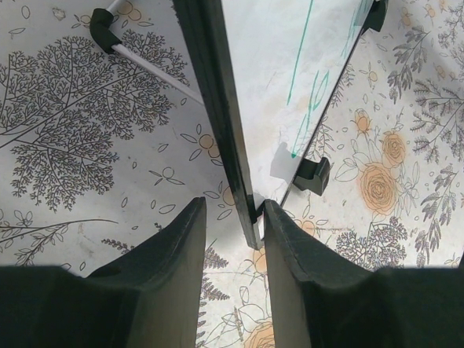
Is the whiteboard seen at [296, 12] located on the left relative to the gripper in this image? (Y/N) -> N
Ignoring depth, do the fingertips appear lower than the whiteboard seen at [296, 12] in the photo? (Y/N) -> Y
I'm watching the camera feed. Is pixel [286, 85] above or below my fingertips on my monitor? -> above
